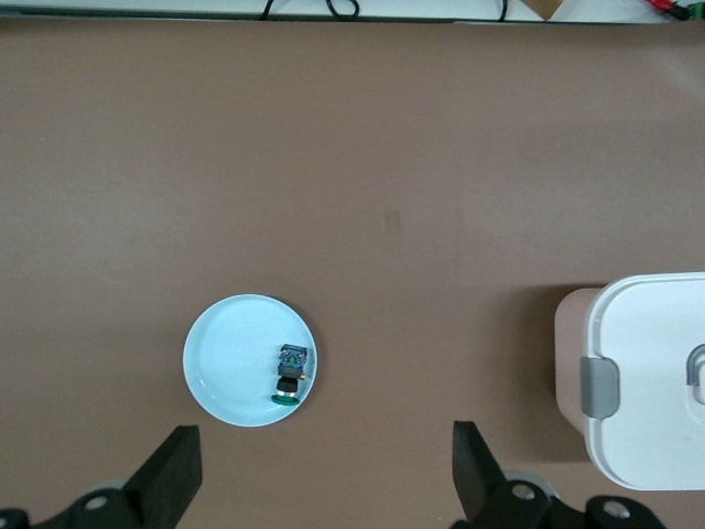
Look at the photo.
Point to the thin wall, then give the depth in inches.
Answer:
not found
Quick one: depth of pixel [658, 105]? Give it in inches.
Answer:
24.0 in
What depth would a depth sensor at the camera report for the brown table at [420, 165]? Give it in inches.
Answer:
23.8 in
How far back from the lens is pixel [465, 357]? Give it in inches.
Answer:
24.0 in
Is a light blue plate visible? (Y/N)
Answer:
Y
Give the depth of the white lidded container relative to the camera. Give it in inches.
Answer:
18.2 in
